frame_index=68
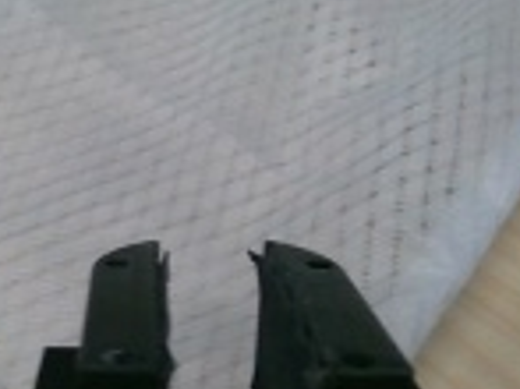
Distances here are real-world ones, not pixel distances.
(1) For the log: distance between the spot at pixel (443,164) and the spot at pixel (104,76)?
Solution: About 9.4 centimeters apart.
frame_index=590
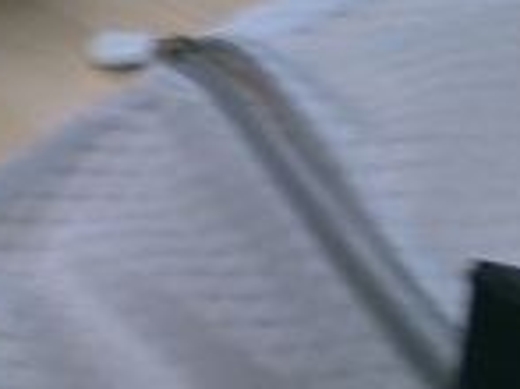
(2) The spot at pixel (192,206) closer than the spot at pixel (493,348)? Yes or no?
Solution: no
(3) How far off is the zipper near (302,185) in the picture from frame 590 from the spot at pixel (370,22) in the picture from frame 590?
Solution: About 6.1 centimeters, straight-line.
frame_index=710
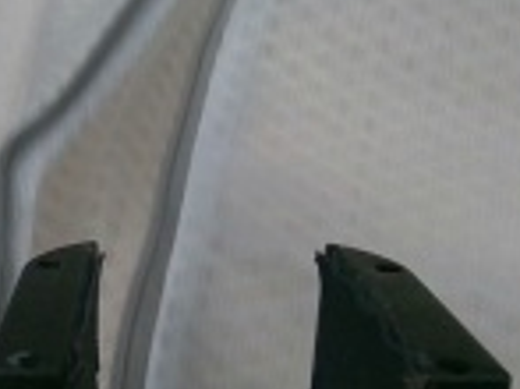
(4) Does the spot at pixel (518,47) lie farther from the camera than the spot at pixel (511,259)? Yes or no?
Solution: yes
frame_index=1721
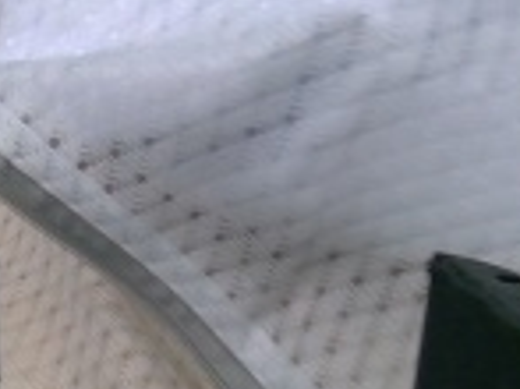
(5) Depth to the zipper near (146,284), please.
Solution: Its depth is about 17.1 centimeters.
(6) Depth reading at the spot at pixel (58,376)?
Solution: Somewhere near 16.4 centimeters.
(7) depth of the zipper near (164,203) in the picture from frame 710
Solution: 17.7 centimeters.
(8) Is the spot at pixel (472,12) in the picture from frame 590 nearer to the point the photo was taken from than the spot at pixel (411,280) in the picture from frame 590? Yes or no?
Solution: no
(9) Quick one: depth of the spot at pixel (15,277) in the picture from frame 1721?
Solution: Approximately 17.8 centimeters.
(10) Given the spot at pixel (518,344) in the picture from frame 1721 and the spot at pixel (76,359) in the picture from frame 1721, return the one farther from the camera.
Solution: The spot at pixel (76,359) in the picture from frame 1721, by depth.
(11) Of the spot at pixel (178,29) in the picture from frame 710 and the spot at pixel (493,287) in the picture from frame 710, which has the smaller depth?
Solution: The spot at pixel (493,287) in the picture from frame 710 is the nearer one.
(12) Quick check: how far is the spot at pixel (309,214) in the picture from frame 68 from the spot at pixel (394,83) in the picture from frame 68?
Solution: About 5.1 centimeters.
